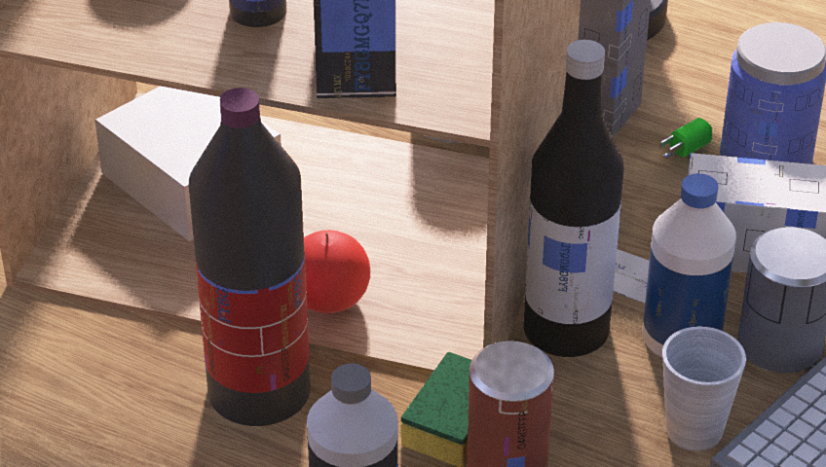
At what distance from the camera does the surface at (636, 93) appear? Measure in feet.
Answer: Approximately 6.6 feet
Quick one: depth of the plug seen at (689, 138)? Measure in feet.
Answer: Approximately 6.5 feet
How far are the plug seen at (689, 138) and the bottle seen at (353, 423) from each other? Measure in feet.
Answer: Approximately 1.9 feet
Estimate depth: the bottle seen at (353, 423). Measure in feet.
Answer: Approximately 5.1 feet
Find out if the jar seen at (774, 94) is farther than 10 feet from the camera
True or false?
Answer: False
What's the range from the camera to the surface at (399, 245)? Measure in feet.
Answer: Approximately 6.2 feet
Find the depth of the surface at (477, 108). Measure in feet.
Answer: Approximately 5.3 feet
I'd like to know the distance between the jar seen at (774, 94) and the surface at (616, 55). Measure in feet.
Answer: Approximately 0.5 feet
